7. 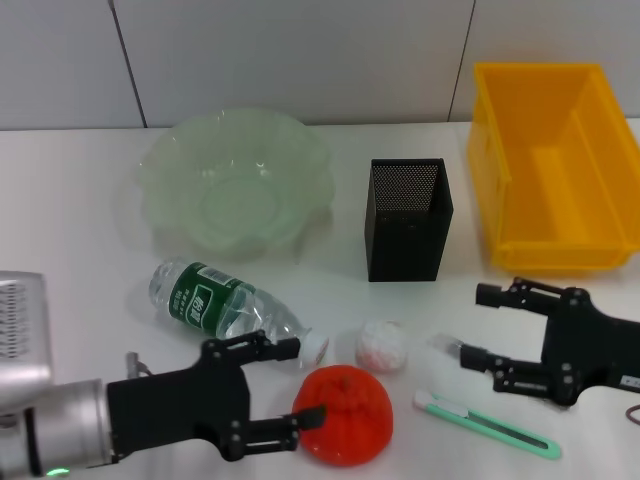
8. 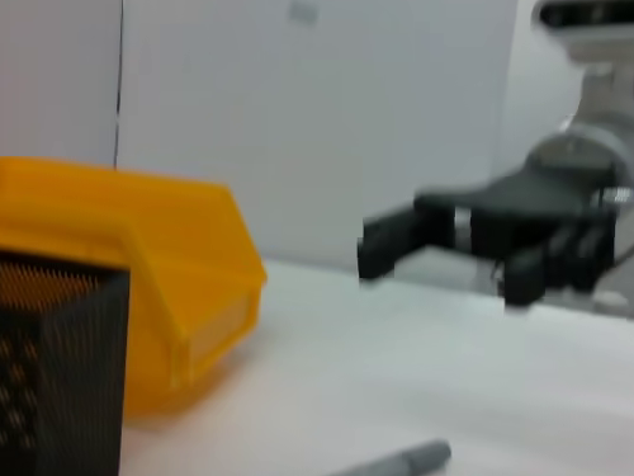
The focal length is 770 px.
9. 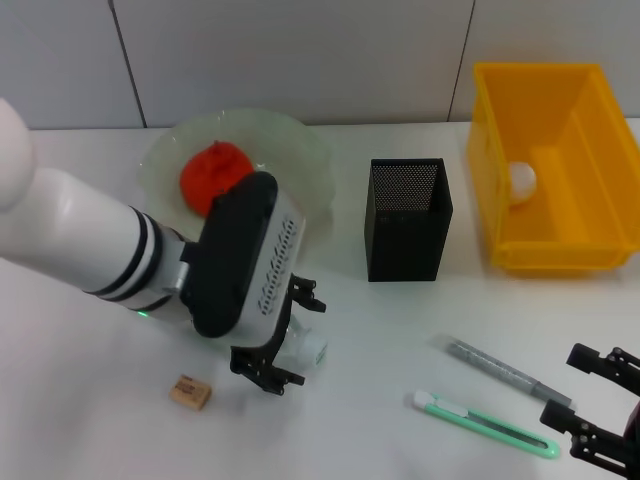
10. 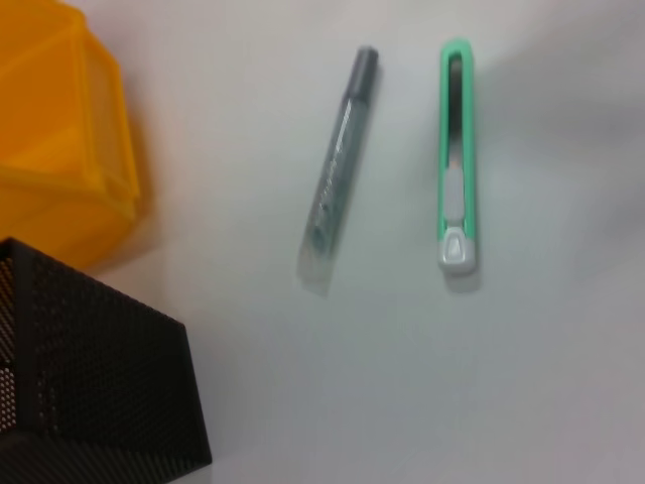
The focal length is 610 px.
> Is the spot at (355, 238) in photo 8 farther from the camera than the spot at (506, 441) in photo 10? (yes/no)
Yes.
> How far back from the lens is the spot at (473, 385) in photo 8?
54.8 centimetres.
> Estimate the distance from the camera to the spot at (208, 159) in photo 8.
82.7 centimetres.
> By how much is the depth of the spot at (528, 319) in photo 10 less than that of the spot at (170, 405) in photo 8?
19.9 centimetres.
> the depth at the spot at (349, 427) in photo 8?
46.3 centimetres.
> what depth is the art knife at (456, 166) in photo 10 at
31.2 centimetres.
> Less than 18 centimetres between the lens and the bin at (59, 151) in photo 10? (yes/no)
No.
